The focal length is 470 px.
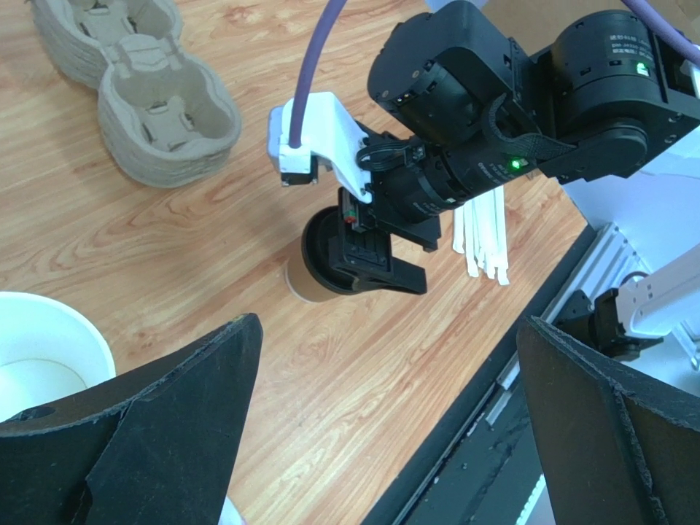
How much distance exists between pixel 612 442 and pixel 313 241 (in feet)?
1.254

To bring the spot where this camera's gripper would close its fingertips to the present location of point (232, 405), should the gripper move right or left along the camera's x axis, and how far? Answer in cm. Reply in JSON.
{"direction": "left", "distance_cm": 4.3}

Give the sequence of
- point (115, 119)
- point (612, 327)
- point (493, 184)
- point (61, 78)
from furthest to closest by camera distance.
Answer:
point (612, 327)
point (61, 78)
point (115, 119)
point (493, 184)

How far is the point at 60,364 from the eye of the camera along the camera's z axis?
0.960 feet

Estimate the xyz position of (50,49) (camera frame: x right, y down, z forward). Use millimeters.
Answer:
(-271, -193, 454)

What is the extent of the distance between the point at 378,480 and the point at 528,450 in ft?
0.724

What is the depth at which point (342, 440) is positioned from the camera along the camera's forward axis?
0.497 metres

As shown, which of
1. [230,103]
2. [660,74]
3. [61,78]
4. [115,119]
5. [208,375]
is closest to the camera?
[208,375]

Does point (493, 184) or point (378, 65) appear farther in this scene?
point (493, 184)

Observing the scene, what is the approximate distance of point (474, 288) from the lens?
650 millimetres

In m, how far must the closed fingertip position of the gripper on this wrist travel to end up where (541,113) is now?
0.182

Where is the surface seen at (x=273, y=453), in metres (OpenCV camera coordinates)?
(-0.073, 0.185, 0.464)

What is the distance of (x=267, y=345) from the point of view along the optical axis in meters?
0.497

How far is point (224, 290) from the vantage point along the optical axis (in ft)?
1.630

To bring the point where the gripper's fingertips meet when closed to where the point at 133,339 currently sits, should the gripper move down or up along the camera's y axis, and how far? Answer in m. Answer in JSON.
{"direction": "down", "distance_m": 0.049}

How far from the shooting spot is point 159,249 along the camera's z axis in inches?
18.97

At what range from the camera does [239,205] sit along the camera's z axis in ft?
1.757

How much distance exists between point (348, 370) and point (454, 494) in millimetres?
189

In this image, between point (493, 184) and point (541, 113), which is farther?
point (493, 184)

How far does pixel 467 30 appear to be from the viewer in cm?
23.1

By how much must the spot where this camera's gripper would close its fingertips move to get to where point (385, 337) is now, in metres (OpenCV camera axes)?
(0.031, 0.068, 0.413)

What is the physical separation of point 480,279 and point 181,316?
1.305 ft

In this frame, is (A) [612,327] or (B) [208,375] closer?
(B) [208,375]

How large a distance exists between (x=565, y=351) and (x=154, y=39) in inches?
18.37

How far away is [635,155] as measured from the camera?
242mm

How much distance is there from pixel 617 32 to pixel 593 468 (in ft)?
0.806

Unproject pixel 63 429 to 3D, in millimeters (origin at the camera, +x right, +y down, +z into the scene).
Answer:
(-37, 22, 64)
